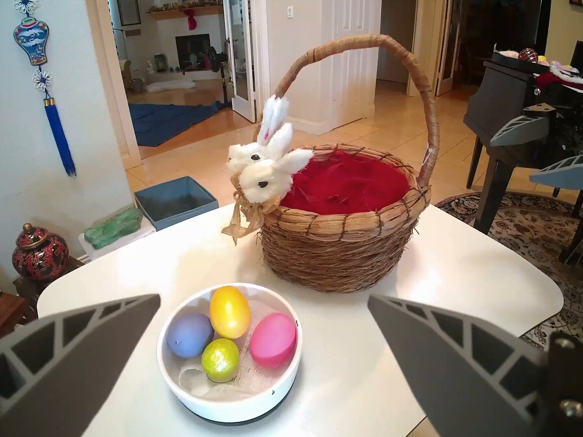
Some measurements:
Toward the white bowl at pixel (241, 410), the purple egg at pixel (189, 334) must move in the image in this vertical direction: down.
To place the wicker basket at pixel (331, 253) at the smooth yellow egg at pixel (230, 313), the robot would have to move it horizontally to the left in the image.
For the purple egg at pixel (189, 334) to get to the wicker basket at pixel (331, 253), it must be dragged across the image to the right.
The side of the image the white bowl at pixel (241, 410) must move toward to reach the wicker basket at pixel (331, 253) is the right.
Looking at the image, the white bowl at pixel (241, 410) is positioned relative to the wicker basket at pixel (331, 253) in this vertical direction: down.
